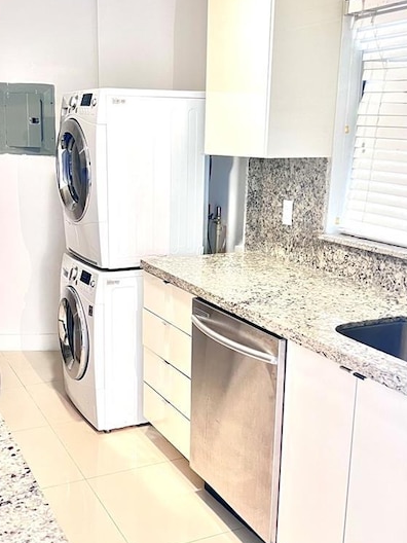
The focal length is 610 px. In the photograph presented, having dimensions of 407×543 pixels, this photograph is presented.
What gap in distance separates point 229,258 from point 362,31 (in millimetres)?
1144

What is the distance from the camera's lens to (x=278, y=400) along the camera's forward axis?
2026 millimetres

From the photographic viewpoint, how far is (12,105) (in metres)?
4.01

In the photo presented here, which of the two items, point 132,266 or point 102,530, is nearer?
point 102,530

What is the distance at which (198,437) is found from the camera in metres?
2.53

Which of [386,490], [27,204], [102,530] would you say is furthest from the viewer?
[27,204]

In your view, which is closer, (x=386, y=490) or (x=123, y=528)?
(x=386, y=490)

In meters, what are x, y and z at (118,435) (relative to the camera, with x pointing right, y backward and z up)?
(-0.44, -3.13, -0.85)

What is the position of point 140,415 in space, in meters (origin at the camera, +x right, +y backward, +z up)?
(-0.34, -3.19, -0.77)

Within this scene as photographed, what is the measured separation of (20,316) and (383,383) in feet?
10.5

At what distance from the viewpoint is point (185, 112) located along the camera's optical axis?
3000 millimetres

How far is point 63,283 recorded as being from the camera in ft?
10.8

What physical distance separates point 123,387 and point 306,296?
48.1 inches

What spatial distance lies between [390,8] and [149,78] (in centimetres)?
178

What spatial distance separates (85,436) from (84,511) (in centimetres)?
67

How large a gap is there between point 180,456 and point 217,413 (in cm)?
69

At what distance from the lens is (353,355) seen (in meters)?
1.71

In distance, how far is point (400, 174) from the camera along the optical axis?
247 cm

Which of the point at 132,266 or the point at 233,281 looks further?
the point at 132,266

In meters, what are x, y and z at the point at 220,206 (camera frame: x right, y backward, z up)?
(0.09, -3.30, 0.35)

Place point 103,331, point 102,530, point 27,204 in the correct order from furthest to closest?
point 27,204
point 103,331
point 102,530

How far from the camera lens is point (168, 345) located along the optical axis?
2.77 m

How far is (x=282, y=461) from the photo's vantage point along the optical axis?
206cm
